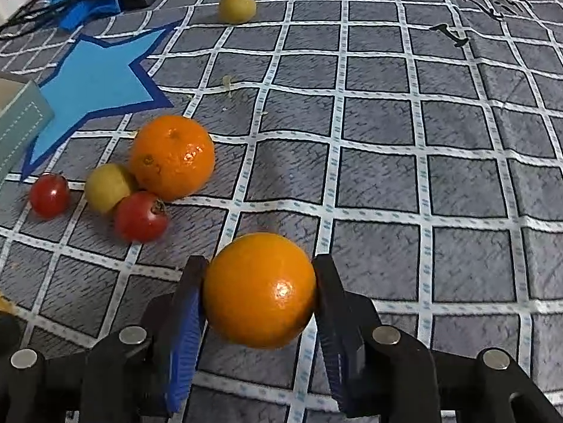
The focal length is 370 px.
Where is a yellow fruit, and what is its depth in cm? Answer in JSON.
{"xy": [261, 280], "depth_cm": 9.4}
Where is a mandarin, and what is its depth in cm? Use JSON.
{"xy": [171, 154], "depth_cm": 15.4}
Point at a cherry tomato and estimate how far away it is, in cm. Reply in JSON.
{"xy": [141, 219], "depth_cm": 15.0}
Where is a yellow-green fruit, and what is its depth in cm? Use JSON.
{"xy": [108, 183], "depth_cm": 15.9}
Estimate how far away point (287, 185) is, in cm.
16.8
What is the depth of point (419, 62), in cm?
20.6
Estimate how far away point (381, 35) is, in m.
0.230
